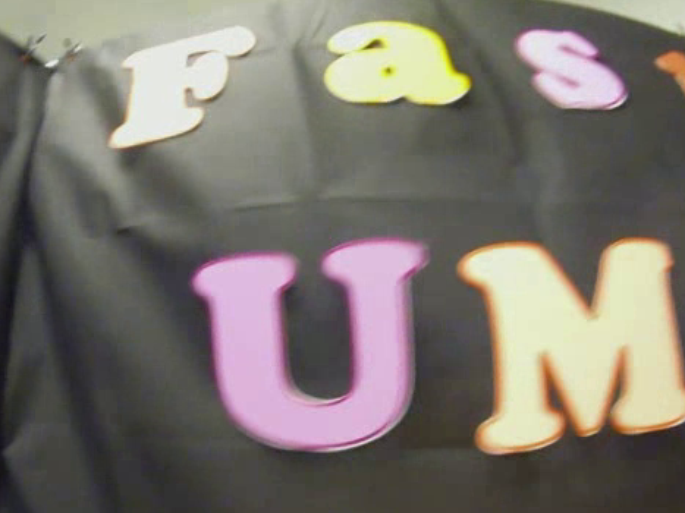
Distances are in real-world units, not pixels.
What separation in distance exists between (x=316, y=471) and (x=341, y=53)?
83.5 cm

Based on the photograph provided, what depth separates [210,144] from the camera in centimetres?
81.8

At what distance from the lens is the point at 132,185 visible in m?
0.832

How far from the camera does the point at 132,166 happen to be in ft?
2.753

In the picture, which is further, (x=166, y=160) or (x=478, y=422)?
(x=166, y=160)

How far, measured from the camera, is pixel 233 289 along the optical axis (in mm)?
724

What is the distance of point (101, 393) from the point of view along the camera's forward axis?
28.33 inches

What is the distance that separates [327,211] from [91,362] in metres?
0.517

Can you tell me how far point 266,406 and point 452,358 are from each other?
0.295 m

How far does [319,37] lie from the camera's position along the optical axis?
85.7 centimetres

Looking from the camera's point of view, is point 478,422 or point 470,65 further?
point 470,65

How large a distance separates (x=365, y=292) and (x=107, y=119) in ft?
2.276

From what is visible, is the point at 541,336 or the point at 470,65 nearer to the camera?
the point at 541,336

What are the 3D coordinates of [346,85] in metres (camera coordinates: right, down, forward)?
(0.031, -0.356, 0.822)

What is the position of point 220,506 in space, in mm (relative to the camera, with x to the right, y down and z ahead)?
(-180, 464, 649)

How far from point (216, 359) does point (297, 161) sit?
398mm

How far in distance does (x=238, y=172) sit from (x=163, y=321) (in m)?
0.323

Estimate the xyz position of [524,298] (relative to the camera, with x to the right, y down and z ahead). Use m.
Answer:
(0.274, 0.053, 0.666)

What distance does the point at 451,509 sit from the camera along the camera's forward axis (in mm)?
602

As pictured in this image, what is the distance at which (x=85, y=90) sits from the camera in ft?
3.056

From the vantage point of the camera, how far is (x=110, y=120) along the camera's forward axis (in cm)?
89.9
